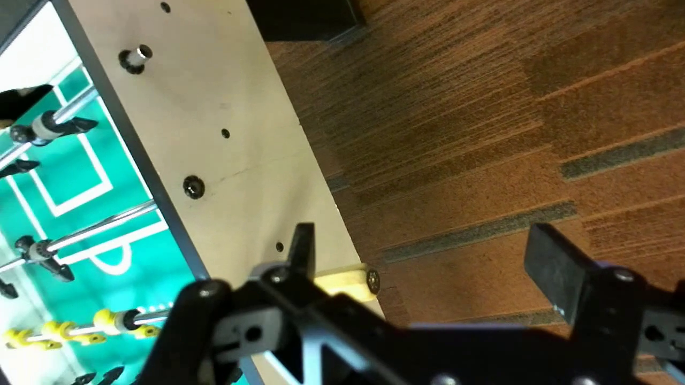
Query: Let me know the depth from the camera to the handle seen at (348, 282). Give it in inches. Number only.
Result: 15.1
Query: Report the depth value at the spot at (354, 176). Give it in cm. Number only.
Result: 150.3
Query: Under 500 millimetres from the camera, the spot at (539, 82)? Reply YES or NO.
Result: NO
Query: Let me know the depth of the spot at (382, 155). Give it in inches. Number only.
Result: 56.2
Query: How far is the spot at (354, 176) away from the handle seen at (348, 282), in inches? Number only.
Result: 44.5
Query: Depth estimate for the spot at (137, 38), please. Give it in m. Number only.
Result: 0.443
